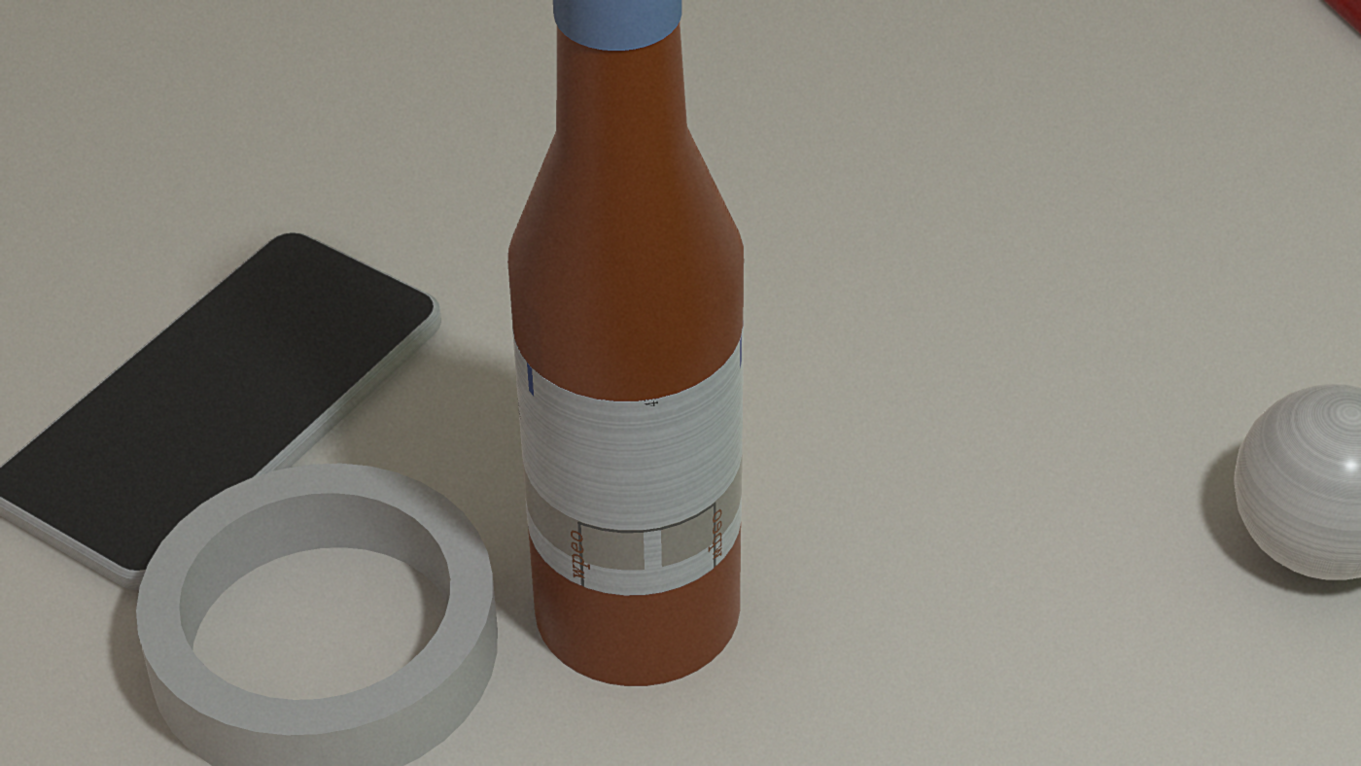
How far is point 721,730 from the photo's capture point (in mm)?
714

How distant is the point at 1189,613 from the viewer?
2.435 feet

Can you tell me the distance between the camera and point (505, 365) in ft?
2.682

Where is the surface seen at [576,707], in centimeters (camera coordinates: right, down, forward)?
(-2.9, 9.1, 72.0)

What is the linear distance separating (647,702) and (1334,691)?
194mm

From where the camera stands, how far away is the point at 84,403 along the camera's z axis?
0.795m

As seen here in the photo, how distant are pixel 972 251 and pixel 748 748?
0.720ft

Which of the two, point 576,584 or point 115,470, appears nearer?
point 576,584

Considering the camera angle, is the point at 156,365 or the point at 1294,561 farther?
the point at 156,365

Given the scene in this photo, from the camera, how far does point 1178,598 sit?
0.746m

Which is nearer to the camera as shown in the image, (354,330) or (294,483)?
(294,483)

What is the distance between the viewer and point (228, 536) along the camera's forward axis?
2.431 ft

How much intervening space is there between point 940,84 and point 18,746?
403 millimetres

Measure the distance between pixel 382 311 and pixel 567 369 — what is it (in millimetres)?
195

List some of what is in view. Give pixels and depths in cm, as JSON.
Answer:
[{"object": "ball", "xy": [1306, 481], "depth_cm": 71.5}]

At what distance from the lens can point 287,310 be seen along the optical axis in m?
0.825

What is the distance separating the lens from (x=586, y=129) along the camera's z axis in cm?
60.3

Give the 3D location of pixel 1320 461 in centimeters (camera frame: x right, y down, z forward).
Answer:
(17.9, 2.2, 71.4)
